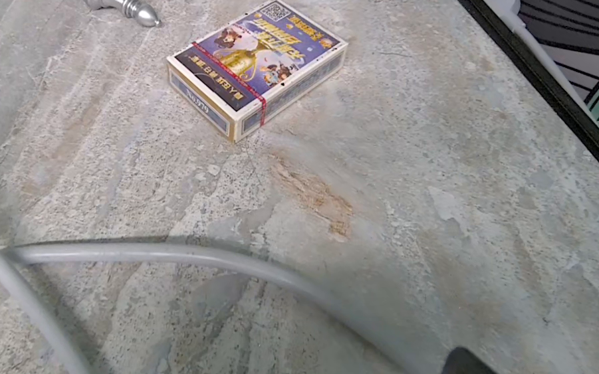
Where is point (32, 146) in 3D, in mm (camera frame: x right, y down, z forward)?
(-136, -18, 207)

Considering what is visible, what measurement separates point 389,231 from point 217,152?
0.289 feet

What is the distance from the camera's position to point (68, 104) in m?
0.227

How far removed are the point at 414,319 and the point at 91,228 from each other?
140mm

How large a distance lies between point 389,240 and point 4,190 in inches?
7.08

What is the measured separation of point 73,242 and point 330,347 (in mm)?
114

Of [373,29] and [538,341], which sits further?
[373,29]

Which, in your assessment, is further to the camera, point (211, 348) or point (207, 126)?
point (207, 126)

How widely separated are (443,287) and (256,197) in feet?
0.281

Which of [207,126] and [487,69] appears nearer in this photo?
[207,126]

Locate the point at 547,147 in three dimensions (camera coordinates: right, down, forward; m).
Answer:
(0.129, -0.023, 0.274)

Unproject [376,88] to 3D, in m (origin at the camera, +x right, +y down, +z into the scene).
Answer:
(0.044, -0.056, 0.277)

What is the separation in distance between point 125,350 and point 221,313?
39 millimetres

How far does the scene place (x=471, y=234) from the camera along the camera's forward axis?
0.230 m

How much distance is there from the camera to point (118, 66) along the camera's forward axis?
24.9 centimetres

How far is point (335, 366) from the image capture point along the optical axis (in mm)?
185

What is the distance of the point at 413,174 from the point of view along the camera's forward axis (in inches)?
9.60

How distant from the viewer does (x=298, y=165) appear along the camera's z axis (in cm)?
23.3

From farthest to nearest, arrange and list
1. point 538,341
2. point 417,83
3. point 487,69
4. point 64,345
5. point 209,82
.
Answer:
1. point 487,69
2. point 417,83
3. point 209,82
4. point 538,341
5. point 64,345

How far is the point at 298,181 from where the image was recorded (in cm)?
22.7

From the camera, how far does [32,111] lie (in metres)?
0.219

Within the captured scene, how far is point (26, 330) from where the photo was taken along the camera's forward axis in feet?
0.537

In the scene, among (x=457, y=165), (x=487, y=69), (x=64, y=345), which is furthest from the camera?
(x=487, y=69)
